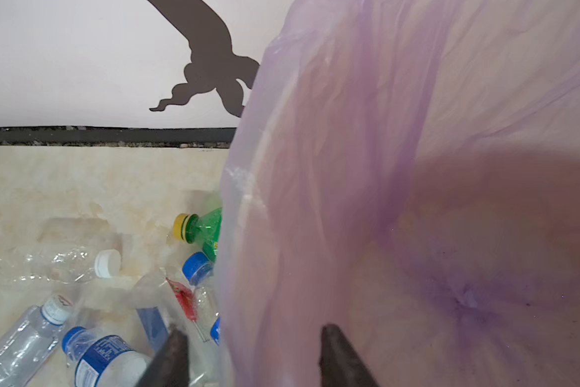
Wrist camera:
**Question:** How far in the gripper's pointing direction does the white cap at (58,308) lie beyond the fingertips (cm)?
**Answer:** 22.2 cm.

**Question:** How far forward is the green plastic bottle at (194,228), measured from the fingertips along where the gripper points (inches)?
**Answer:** 9.8 in.

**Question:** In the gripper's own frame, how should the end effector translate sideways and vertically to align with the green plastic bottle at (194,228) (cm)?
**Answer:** Left: 6.3 cm and down: 16.1 cm.

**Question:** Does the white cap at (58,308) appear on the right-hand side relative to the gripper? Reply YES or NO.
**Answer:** NO.

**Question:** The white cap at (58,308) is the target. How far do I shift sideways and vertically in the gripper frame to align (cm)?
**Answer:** Left: 22.9 cm and down: 25.0 cm.

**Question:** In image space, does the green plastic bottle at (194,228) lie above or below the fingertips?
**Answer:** Above.

